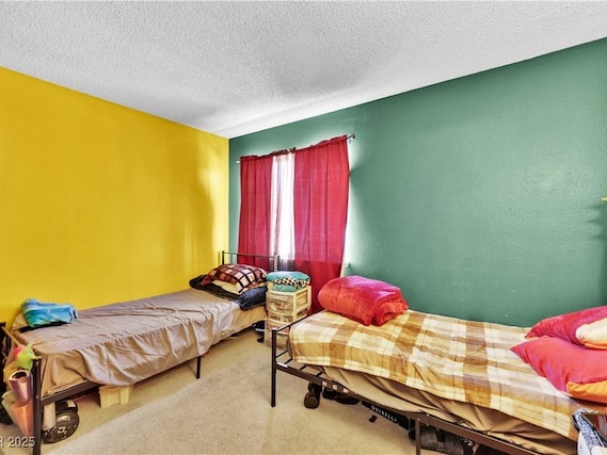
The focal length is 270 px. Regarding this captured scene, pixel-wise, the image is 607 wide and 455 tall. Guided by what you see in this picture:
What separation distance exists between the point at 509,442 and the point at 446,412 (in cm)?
28

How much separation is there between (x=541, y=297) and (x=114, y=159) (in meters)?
4.10

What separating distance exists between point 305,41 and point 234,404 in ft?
8.96

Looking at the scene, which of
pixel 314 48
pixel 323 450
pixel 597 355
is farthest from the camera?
pixel 314 48

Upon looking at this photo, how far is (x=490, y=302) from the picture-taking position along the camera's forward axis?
220 cm

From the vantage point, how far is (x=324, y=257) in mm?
3098

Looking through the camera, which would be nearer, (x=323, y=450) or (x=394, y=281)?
(x=323, y=450)

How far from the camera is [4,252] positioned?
2357 mm

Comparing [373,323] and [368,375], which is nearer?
[368,375]

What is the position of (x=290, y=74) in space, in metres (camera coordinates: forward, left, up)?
(2.34, 0.10, 1.30)

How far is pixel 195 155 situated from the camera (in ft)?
12.1

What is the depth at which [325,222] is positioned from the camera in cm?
308

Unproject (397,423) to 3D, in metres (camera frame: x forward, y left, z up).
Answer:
(1.85, -0.65, -1.34)

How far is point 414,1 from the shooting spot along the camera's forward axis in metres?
1.54

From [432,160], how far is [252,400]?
2552mm

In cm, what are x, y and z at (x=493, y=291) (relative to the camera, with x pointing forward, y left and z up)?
(218, -157, -53)

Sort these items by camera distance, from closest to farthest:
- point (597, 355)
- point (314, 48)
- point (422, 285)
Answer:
1. point (597, 355)
2. point (314, 48)
3. point (422, 285)

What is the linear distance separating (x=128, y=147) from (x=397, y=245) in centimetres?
303

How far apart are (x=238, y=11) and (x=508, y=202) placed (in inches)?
92.3

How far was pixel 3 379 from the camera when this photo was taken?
2.33 m

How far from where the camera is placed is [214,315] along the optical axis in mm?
2737

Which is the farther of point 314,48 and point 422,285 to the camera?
point 422,285

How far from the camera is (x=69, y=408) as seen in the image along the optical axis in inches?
78.0
